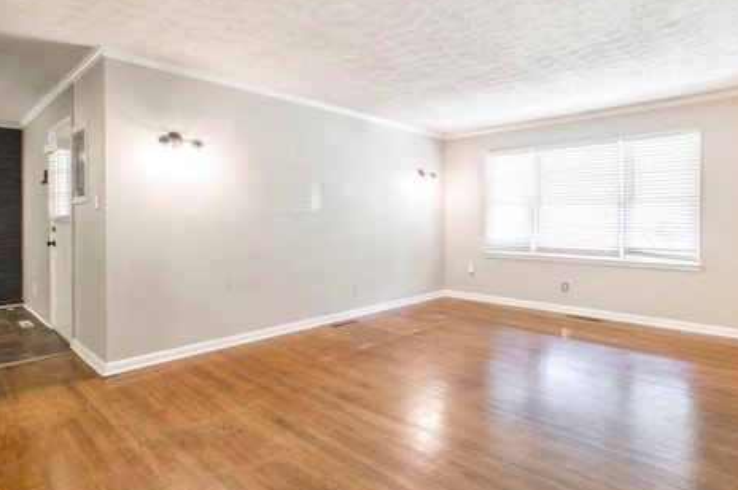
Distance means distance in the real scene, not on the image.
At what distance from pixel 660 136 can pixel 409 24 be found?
11.6 feet

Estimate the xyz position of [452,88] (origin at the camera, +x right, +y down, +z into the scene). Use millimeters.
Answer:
(873, -1629, 4387)

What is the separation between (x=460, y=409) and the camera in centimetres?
295

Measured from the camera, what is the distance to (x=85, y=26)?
3.12 metres

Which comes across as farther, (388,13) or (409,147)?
(409,147)

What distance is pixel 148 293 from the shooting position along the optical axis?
3931 millimetres

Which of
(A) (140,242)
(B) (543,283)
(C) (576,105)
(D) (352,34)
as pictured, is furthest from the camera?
(B) (543,283)

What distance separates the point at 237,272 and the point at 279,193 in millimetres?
948

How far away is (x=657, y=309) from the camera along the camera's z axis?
4865 millimetres

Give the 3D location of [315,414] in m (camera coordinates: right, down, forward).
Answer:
(-0.33, 1.09, 2.96)

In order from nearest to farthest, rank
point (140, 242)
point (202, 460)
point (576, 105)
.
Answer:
point (202, 460)
point (140, 242)
point (576, 105)

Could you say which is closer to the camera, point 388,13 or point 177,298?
point 388,13

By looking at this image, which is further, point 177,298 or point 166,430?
point 177,298

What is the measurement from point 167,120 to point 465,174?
427cm

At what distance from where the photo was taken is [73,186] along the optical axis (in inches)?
170

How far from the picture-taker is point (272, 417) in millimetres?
2935

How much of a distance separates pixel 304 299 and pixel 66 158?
2783mm

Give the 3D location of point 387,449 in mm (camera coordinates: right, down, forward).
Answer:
(111, 1112, 2493)

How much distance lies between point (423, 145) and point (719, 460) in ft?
17.0

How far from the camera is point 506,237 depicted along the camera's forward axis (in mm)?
6213

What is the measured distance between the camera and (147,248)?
3899 mm

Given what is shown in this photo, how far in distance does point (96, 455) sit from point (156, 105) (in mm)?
2720

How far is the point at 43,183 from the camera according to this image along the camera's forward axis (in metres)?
5.52
